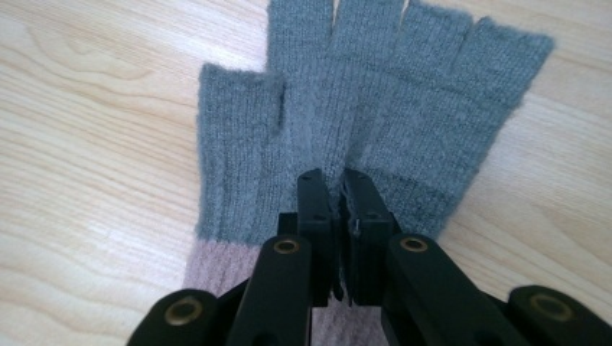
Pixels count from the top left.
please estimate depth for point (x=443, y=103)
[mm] About 116 mm
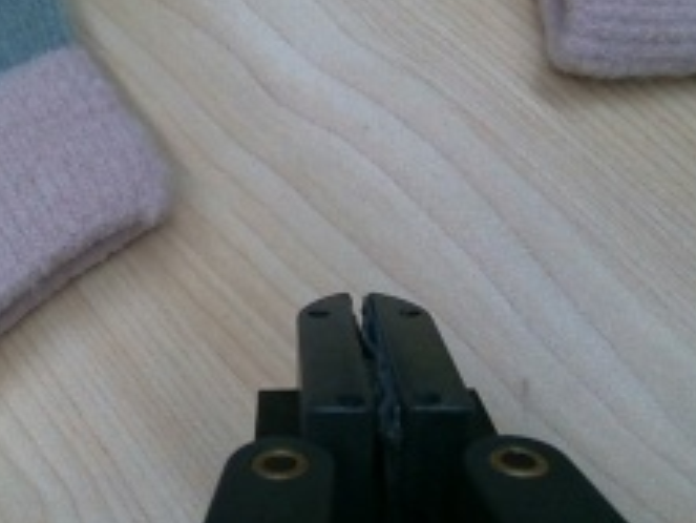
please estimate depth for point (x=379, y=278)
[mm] About 169 mm
